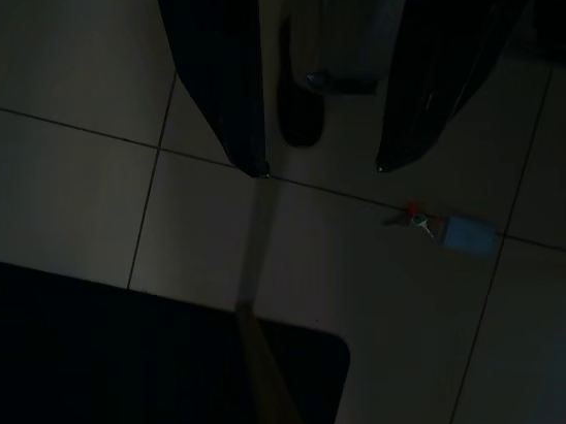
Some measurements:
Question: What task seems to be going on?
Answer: The gripper seems to be about to pick up the keys from the floor.

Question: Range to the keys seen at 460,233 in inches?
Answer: around 27.8 in

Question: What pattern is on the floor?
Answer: Thin dark lines form a grid between large, plain tiles.

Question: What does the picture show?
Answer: A dim view down at a tiled floor, with two dark gripper jaws at the top, a bunch of keys with a blue tag on the right, and a dark flat surface at the lower left.

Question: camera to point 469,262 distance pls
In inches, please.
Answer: around 27.9 in

